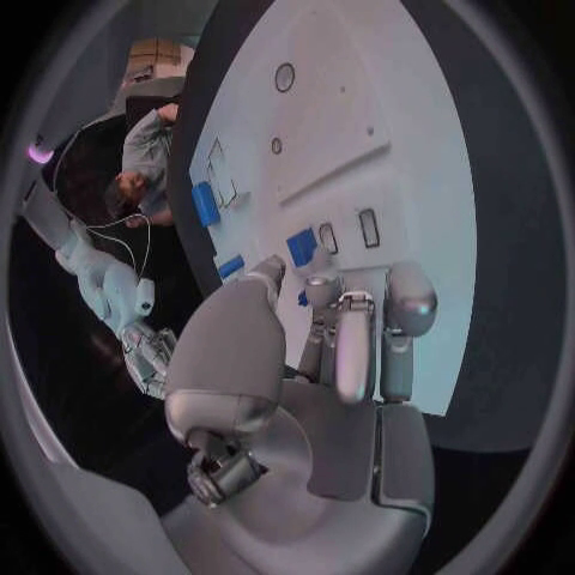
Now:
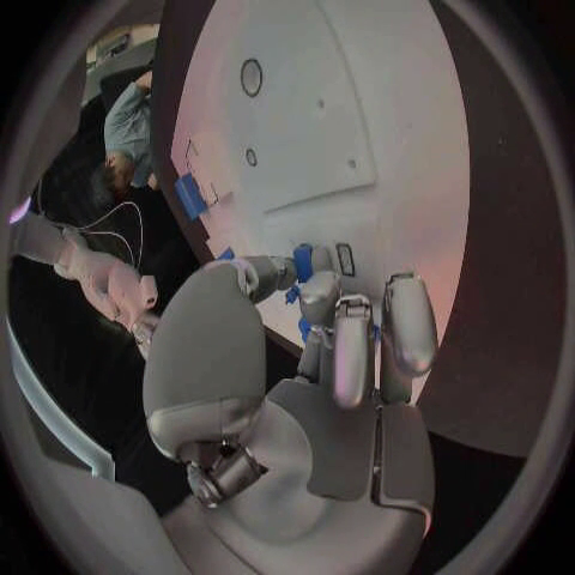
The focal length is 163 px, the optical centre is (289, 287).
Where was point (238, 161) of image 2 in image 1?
[263, 153]
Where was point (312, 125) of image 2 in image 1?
[335, 106]
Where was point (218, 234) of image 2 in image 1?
[227, 243]
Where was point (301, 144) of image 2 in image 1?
[325, 123]
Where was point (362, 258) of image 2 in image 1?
[384, 221]
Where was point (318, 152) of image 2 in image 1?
[340, 127]
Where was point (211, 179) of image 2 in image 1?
[232, 174]
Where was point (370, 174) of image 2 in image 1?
[386, 136]
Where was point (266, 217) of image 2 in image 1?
[284, 208]
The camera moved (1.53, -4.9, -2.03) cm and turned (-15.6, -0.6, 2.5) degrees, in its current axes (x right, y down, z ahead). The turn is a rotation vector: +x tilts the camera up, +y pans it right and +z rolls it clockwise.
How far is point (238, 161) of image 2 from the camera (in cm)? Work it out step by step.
Same point in image 1: (263, 153)
Lens distortion: too large to triangulate
Depth ≈ 12.7 cm
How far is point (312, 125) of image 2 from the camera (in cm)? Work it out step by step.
Same point in image 1: (335, 106)
Lens distortion: too large to triangulate
Depth ≈ 7.4 cm
